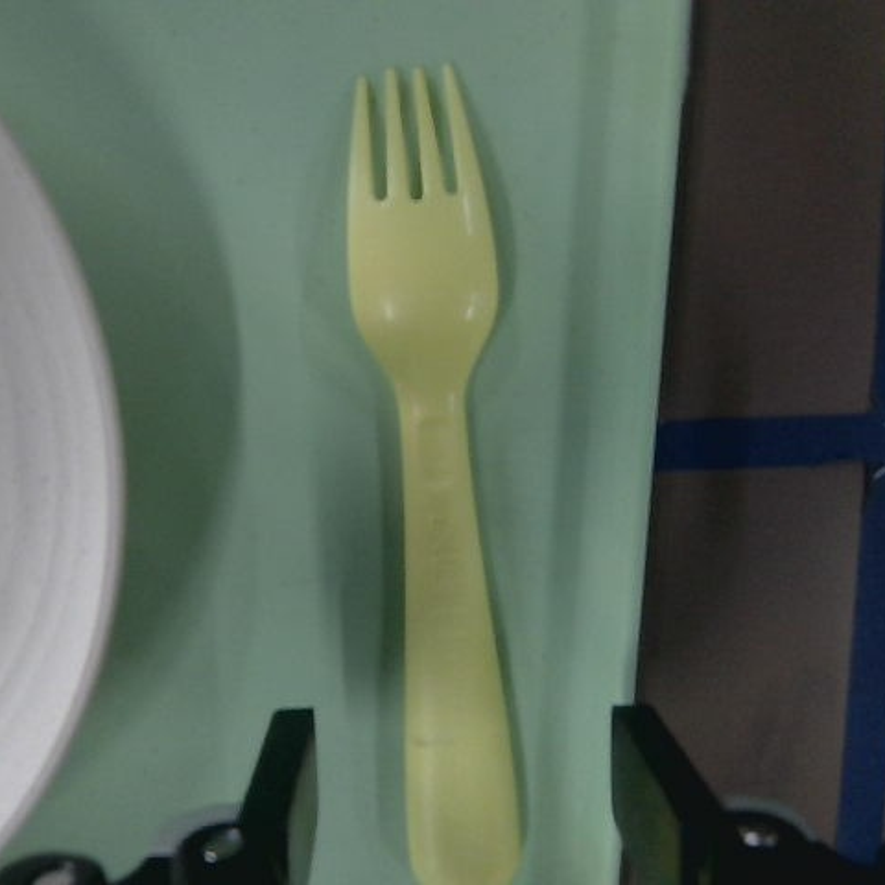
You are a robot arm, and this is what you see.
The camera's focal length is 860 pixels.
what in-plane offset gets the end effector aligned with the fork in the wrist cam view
Left: 0.8 cm, up: 9.5 cm
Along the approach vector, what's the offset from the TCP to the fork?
0.6 cm
